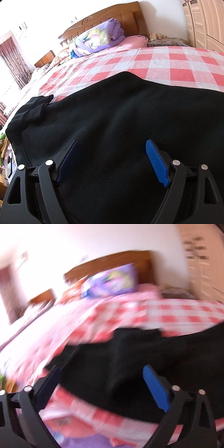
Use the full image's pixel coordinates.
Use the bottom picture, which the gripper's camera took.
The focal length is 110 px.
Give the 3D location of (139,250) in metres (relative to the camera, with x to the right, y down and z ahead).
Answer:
(0.464, -1.338, 1.237)

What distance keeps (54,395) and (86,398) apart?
0.089 metres

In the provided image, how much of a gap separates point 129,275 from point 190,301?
79.9 centimetres

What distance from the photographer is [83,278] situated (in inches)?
61.96

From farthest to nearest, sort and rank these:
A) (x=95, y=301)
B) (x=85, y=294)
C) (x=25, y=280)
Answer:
(x=25, y=280) > (x=85, y=294) > (x=95, y=301)

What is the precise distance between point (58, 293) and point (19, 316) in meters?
2.066

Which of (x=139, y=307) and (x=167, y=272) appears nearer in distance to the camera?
(x=139, y=307)

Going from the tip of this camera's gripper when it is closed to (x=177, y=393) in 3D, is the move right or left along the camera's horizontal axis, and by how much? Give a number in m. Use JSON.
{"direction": "right", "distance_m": 0.061}

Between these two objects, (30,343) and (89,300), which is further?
(89,300)

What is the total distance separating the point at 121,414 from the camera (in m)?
0.149

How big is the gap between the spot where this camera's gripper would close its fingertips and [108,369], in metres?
0.115

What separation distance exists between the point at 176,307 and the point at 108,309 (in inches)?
13.47

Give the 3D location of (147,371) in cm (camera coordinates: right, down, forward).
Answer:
(3.8, 3.7, 10.6)

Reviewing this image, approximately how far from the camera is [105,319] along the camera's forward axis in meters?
0.460

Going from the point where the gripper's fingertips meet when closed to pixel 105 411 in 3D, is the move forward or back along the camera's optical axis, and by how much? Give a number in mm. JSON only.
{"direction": "forward", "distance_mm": 34}

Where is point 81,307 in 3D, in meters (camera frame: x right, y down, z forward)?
(-0.307, -0.299, 1.039)

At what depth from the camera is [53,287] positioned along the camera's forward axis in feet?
7.185

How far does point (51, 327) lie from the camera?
2.605ft

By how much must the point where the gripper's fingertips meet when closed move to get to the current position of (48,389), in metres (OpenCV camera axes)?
(-0.042, 0.010, -0.058)

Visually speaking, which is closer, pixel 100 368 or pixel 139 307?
pixel 100 368

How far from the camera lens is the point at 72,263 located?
5.568 feet

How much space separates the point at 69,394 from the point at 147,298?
3.122 ft

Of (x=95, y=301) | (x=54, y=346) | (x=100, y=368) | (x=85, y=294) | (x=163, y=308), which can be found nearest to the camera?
(x=100, y=368)

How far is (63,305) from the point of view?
4.647 feet

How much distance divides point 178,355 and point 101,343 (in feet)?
0.717

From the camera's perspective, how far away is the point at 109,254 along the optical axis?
138.5 cm

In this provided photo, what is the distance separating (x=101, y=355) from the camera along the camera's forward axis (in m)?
0.281
